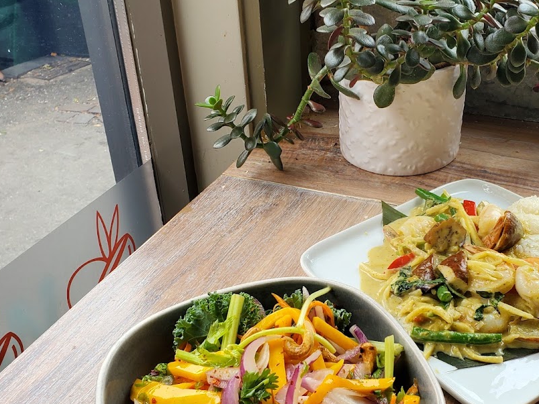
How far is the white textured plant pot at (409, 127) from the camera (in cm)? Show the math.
Endpoints: (338, 121), (462, 121)
True size ≈ 21.4 cm
Size in the image = 462 − 338 = 124 px
Focal length ≈ 620 px
Distance from the camera = focal length × true size / size in the image = 620 × 21.4 / 124 = 107.0 cm
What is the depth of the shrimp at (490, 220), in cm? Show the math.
Endpoints: (498, 206), (478, 235)
True size ≈ 4.9 cm
Size in the image = √((498 − 478)² + (235 − 206)²) = 35 px
Distance from the camera = focal length × true size / size in the image = 620 × 4.9 / 35 = 86.8 cm
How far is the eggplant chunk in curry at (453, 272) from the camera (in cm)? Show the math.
Endpoints: (462, 250), (462, 293)
True size ≈ 5.3 cm
Size in the image = 293 − 250 = 43 px
Distance from the camera = focal length × true size / size in the image = 620 × 5.3 / 43 = 76.4 cm
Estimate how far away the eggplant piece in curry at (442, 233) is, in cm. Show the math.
Endpoints: (432, 248), (460, 221)
True size ≈ 5.1 cm
Size in the image = √((460 − 432)² + (248 − 221)²) = 39 px
Distance from the camera = focal length × true size / size in the image = 620 × 5.1 / 39 = 81.1 cm
